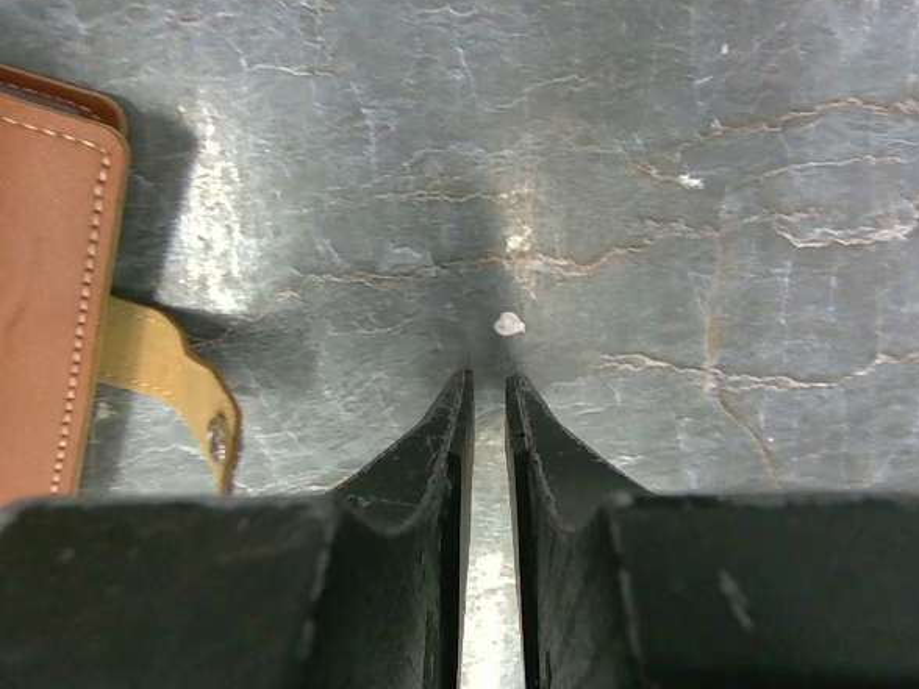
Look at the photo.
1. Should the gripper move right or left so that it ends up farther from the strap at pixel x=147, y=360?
right
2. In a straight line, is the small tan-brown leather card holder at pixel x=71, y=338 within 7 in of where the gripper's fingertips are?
yes
